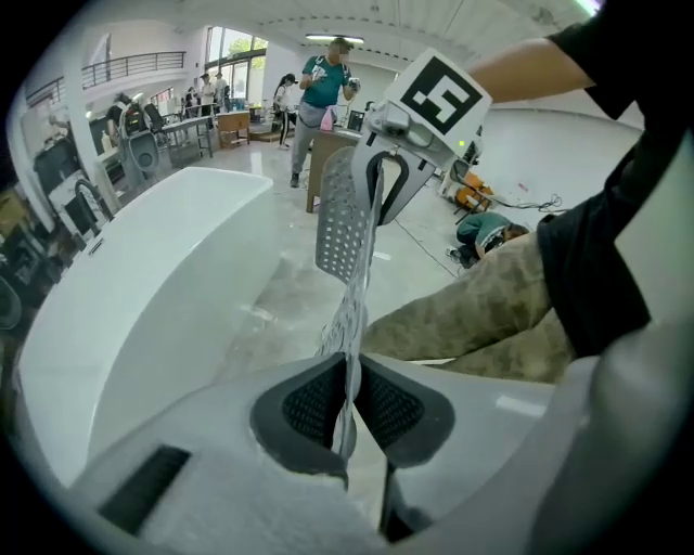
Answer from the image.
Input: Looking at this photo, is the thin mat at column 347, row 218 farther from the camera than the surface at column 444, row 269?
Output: No
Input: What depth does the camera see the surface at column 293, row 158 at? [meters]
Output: 1.573 meters
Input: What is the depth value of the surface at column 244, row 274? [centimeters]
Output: 70.4 centimeters
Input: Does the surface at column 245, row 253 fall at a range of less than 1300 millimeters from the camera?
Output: Yes
